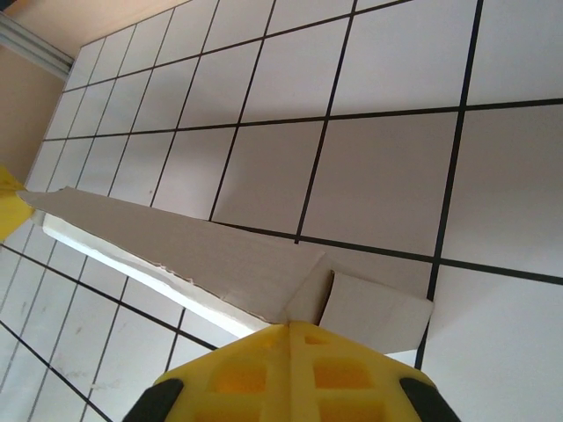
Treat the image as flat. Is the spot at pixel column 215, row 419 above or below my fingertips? Below.
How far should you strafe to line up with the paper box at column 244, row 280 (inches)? Left 0.6 in.
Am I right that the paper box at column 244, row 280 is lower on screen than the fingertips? No.
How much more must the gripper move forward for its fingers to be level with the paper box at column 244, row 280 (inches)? 1.0 in.
